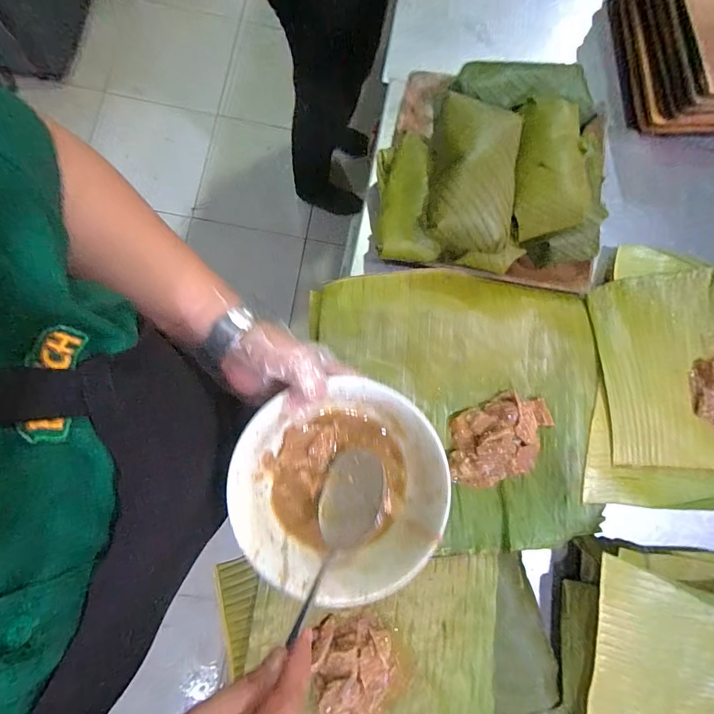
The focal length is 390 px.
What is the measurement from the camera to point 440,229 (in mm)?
384

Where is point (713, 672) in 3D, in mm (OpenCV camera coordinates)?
(366, 323, 404)

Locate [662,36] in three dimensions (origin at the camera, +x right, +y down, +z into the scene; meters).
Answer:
(0.401, -0.420, 0.515)

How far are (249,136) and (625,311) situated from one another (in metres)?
1.540

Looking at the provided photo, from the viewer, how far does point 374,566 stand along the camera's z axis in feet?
1.055

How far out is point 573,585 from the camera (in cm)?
43.0

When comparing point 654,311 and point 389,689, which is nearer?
point 389,689

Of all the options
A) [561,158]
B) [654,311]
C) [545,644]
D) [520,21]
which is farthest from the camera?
[520,21]

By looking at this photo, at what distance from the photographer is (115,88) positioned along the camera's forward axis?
154.9 centimetres

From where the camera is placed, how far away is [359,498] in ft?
1.026

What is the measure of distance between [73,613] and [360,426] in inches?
9.07

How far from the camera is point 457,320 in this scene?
45.7 centimetres

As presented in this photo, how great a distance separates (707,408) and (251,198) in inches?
56.20

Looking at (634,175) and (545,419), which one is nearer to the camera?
(545,419)

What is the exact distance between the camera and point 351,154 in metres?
1.313

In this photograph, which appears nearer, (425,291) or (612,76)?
(425,291)

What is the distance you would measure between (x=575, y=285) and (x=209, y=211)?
134.9 centimetres

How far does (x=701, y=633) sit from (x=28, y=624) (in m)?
0.576

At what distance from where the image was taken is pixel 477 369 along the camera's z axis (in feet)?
1.504

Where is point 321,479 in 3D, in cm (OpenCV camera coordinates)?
(-3.2, 10.9, 34.9)

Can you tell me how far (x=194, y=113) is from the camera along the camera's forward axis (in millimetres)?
1535

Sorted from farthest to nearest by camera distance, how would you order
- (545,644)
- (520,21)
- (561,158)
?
(520,21), (545,644), (561,158)

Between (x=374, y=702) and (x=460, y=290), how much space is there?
445 millimetres
